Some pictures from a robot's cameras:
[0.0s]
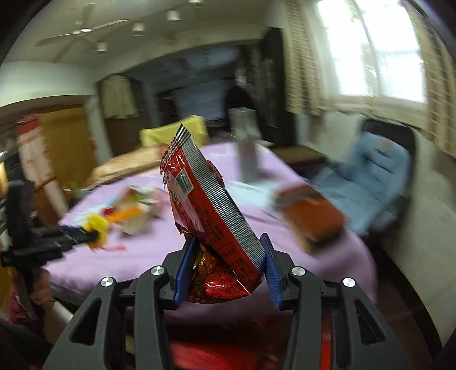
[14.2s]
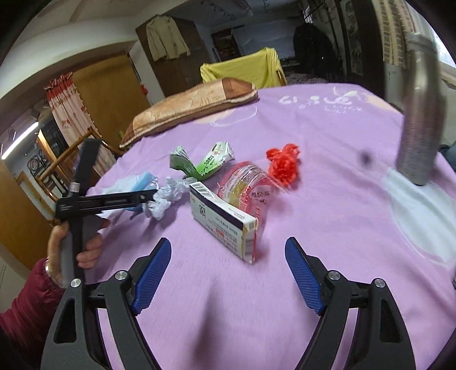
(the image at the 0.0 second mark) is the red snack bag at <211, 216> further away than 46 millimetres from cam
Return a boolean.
true

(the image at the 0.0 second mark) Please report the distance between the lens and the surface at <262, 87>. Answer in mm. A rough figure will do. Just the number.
2098

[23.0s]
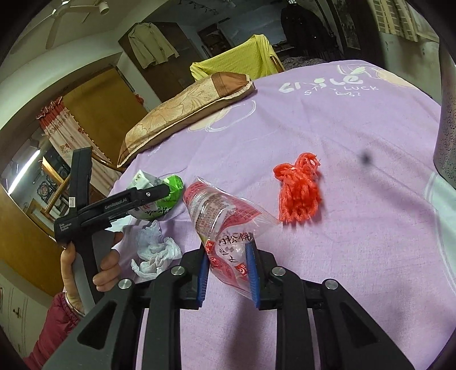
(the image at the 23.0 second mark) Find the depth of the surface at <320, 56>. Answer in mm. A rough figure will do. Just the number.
1588

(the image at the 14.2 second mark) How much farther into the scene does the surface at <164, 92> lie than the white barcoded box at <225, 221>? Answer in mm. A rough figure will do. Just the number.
2023

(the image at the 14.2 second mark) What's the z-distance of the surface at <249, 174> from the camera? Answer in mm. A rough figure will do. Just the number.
190

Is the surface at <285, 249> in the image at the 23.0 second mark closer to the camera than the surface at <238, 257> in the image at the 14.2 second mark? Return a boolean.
true

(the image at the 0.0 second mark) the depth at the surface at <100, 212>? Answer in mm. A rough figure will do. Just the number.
513

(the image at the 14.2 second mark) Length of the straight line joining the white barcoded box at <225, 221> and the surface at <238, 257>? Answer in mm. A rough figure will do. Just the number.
43

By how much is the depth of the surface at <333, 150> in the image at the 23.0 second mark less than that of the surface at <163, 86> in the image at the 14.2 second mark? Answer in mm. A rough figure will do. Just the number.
1914

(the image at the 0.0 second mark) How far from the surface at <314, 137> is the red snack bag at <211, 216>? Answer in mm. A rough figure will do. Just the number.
1758

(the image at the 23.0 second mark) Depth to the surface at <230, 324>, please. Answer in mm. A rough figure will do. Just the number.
120

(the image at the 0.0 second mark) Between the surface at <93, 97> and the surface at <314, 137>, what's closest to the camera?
surface at <314, 137>

